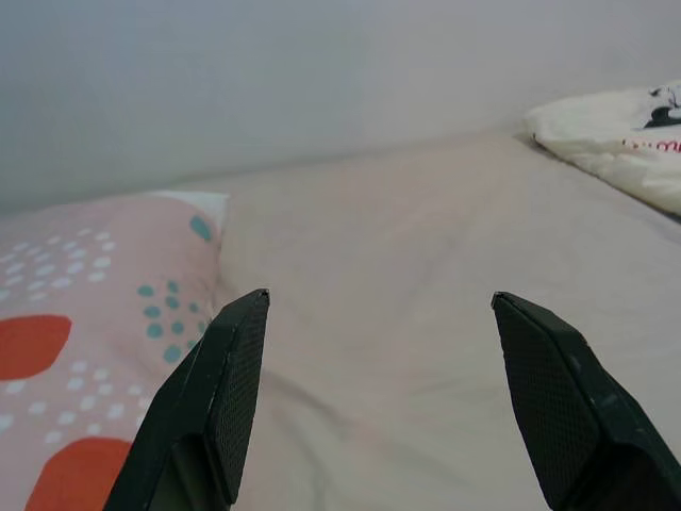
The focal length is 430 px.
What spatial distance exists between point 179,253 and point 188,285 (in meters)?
0.044

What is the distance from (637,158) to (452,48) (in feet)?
1.263

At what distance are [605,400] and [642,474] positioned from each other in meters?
0.011

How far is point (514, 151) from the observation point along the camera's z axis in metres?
0.844

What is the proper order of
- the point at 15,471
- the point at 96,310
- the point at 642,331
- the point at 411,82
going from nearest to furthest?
the point at 15,471
the point at 96,310
the point at 642,331
the point at 411,82

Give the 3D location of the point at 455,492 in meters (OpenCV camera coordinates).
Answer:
(0.094, 0.202, 0.353)

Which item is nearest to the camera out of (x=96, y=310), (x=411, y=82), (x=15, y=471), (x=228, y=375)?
(x=228, y=375)

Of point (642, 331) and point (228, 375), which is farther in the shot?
point (642, 331)

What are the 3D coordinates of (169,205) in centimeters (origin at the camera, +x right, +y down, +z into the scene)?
(-20.7, -5.2, 50.9)

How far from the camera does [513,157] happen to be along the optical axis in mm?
831

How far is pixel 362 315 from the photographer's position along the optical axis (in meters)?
0.522

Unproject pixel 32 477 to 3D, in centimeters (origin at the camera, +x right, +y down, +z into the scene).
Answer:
(-16.0, 11.8, 21.9)

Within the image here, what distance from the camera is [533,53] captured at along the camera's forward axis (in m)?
0.864

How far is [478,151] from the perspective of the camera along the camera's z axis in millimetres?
853

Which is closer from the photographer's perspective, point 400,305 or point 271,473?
point 271,473

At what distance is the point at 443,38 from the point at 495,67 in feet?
0.425

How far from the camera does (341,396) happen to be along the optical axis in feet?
1.417

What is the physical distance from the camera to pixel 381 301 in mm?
539

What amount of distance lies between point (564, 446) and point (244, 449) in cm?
6.0

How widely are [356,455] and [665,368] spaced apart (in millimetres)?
325

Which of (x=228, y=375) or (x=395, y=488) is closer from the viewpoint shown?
(x=228, y=375)

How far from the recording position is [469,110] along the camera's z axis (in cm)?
89.2

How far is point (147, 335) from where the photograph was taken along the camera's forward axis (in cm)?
32.4
